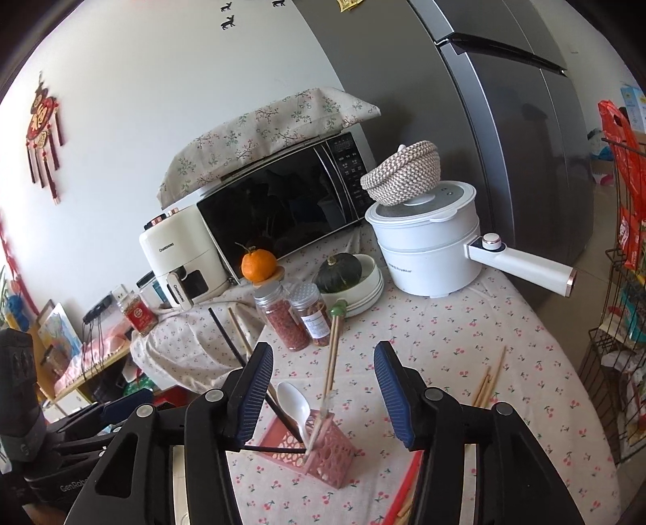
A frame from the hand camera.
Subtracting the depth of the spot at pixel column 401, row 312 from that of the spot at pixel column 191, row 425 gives -41.3 centimetres.
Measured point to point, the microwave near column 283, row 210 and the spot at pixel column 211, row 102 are 59.5 centimetres apart.
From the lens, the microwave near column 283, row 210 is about 60.4 centimetres away.
